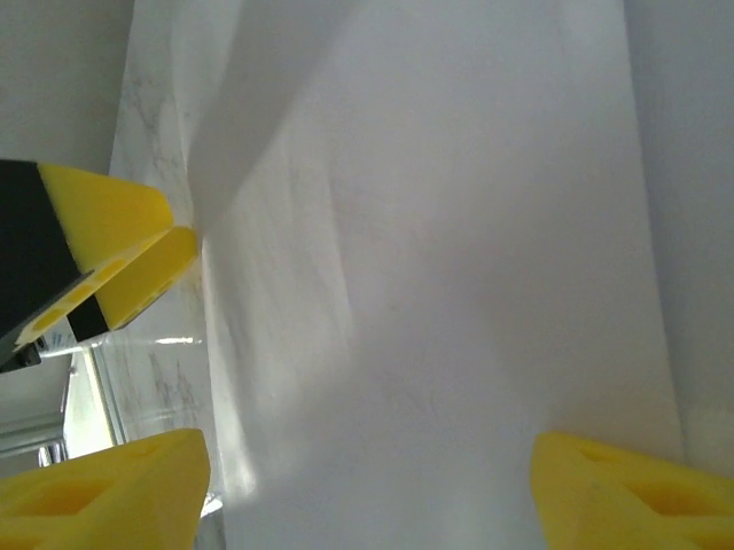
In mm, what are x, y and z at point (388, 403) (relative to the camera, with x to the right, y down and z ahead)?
(6, 37, 135)

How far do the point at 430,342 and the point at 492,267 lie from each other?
28 millimetres

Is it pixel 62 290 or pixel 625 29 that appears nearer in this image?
pixel 625 29

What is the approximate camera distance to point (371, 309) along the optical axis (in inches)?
5.45

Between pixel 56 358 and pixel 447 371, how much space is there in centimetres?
59.0

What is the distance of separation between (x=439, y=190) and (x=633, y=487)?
0.248 feet

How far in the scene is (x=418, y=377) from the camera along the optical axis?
12.5 centimetres

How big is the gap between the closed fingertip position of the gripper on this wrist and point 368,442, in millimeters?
52

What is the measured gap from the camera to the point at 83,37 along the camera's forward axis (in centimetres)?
33.2

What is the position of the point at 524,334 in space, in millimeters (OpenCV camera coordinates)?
(35, 12, 100)

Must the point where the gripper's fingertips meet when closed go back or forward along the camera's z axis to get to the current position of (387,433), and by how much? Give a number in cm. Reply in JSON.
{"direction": "forward", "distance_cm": 4.3}

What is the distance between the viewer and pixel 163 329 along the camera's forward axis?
29.0 cm

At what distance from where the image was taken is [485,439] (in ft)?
0.36

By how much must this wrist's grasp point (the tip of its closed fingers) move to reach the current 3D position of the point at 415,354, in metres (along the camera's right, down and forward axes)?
(0.013, -0.015, 0.033)

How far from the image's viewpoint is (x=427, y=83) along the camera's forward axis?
4.62 inches

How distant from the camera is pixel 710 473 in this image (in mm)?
76

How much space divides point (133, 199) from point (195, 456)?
98 millimetres

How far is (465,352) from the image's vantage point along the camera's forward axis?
11.3 centimetres

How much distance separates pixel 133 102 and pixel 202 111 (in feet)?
0.41

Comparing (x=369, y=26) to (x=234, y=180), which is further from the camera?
(x=234, y=180)

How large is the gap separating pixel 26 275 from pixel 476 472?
135mm

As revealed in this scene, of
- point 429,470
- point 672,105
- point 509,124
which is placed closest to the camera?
point 672,105

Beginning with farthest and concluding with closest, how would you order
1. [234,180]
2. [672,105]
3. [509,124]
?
[234,180] → [509,124] → [672,105]

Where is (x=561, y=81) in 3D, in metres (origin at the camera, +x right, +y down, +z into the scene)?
(0.040, -0.040, 0.091)

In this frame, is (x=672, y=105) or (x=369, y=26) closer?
(x=672, y=105)

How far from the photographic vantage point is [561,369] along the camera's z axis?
95 mm

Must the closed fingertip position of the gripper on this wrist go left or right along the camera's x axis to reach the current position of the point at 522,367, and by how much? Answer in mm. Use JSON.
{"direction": "right", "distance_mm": 34}
